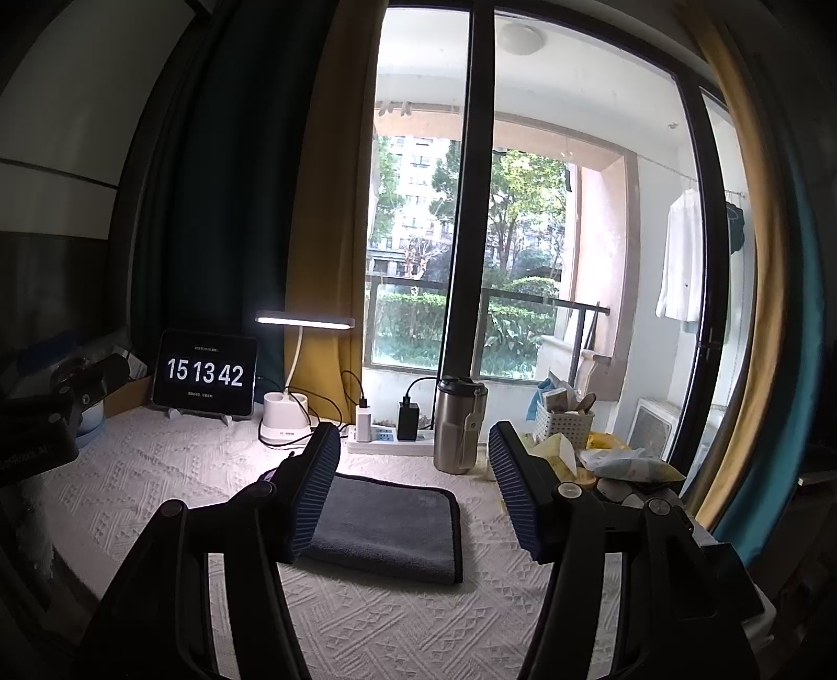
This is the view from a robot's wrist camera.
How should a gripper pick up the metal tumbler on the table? Grip it firmly around the middle of its body and keep it upright in case it holds liquid.
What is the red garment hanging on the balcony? The large hanging garment is white, not red
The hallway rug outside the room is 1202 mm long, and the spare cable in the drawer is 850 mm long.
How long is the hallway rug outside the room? The hallway rug is 1202 mm long.
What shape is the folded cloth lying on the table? Roughly rectangular
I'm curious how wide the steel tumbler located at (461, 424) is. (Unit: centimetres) Maybe 7.9 cm.
